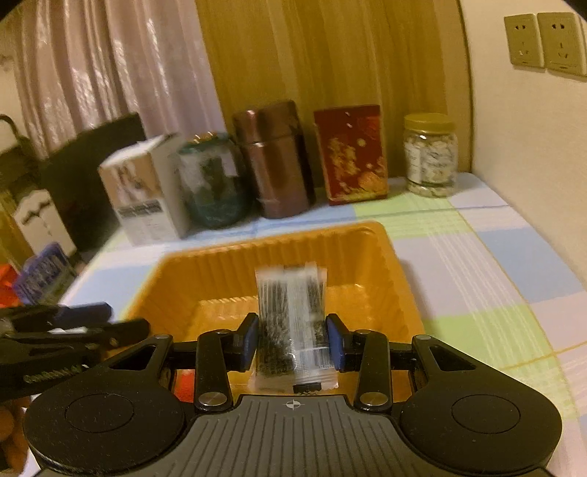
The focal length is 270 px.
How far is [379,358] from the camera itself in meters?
0.075

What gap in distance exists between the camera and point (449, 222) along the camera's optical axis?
14.40 inches

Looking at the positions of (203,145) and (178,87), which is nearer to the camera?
(203,145)

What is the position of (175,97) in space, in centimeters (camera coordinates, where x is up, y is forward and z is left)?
(79.3, 114.3, 59.9)

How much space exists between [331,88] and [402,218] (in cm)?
26.5

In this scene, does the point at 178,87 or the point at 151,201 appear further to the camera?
the point at 178,87

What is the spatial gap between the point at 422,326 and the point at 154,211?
0.456 meters

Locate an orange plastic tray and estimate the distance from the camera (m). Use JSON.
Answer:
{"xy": [389, 264], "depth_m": 0.230}

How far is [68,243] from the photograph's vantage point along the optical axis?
75.8 cm

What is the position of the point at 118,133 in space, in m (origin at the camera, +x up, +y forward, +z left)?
(0.369, 0.663, 0.536)

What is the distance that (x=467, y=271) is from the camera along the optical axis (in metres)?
0.281

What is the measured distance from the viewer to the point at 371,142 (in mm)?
399

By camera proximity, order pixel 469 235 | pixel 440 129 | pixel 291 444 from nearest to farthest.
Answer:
pixel 291 444 → pixel 469 235 → pixel 440 129

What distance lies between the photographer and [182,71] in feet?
3.545

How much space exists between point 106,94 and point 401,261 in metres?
1.633

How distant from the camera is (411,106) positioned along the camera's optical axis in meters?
0.435

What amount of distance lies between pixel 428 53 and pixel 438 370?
1.800 feet

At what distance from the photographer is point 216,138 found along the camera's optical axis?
1.393ft

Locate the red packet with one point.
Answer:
(182, 386)
